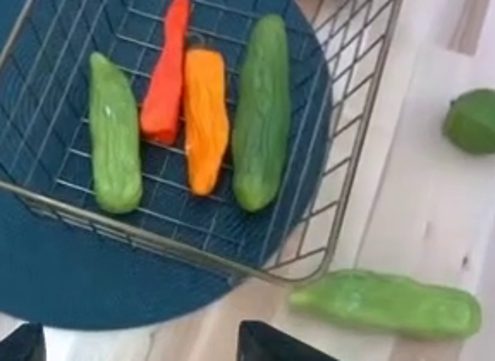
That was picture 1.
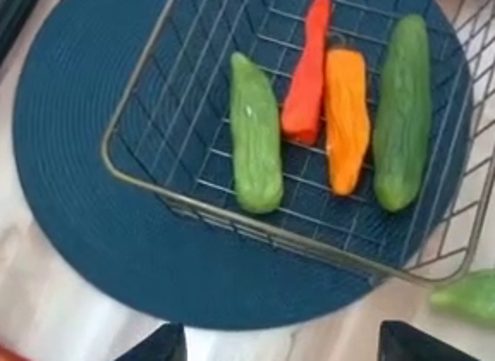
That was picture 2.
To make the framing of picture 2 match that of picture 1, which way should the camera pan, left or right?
Right

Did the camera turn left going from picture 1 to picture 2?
Yes

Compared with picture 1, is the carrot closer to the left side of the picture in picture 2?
No

